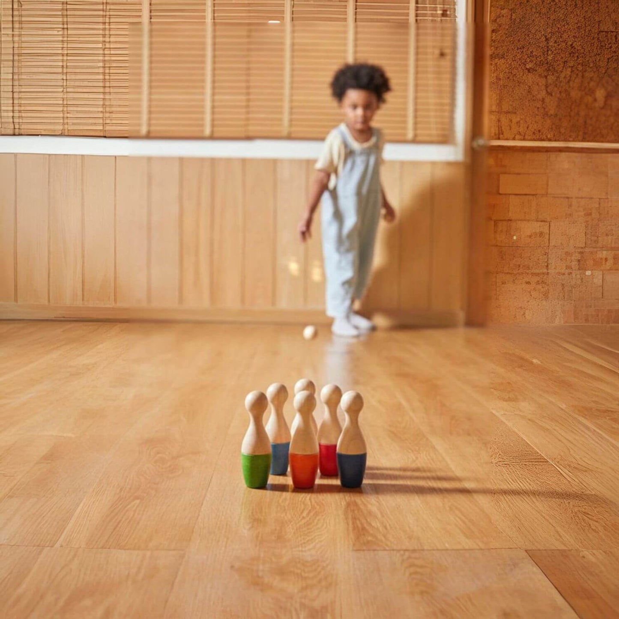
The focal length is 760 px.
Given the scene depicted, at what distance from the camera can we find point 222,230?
199cm

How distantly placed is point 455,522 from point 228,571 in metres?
0.19

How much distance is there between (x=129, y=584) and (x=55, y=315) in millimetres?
1496

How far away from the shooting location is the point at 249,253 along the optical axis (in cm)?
199

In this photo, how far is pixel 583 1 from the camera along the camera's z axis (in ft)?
2.75

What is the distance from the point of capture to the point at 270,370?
1259 mm

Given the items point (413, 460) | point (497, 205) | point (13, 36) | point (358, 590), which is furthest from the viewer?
point (13, 36)

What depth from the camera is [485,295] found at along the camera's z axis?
1.80 meters

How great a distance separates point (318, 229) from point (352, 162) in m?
0.23

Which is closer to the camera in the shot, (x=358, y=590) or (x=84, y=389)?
(x=358, y=590)

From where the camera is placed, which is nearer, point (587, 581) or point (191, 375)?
point (587, 581)

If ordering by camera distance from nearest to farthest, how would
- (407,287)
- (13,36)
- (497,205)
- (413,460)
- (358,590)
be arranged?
(358,590) → (413,460) → (497,205) → (13,36) → (407,287)

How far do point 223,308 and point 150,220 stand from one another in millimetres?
298

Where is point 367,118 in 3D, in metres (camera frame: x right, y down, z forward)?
(0.14, -0.46, 1.84)

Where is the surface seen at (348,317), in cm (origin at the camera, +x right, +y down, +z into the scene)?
(9, 2, 183)

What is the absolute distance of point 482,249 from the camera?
4.95 feet

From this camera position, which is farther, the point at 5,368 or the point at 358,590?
the point at 5,368

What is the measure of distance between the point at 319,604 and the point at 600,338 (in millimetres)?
1027

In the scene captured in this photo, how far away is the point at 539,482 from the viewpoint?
0.68 metres

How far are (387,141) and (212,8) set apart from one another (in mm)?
542

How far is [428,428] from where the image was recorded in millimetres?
881

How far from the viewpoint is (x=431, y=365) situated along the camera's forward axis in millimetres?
1341

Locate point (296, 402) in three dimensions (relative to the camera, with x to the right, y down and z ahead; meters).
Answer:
(-0.01, 0.08, 0.64)
